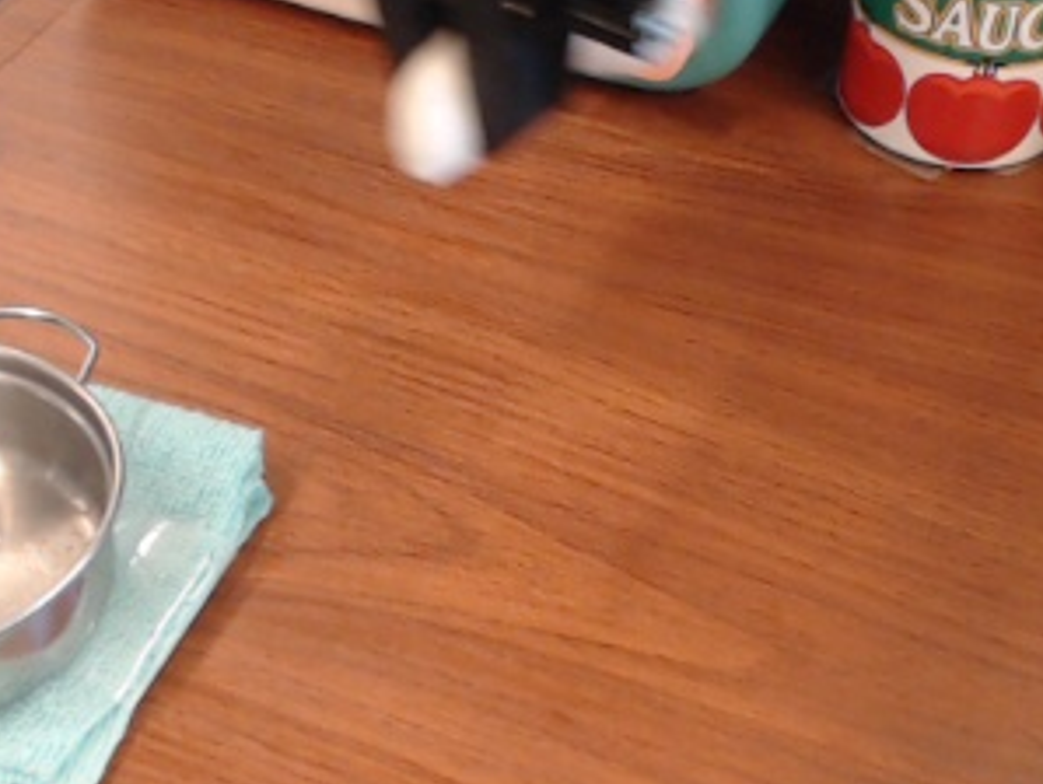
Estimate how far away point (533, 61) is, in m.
0.467
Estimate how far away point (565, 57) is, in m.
0.473
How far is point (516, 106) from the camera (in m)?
0.459
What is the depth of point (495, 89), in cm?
45.7
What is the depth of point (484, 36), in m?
0.447
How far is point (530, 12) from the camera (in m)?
0.443
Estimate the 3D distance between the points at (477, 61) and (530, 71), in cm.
1.7
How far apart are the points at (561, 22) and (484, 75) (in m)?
0.023
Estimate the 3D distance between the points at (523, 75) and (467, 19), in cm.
1.7
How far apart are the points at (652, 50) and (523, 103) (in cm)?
3.7
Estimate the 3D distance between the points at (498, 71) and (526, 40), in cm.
1.0
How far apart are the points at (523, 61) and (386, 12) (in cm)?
3.7
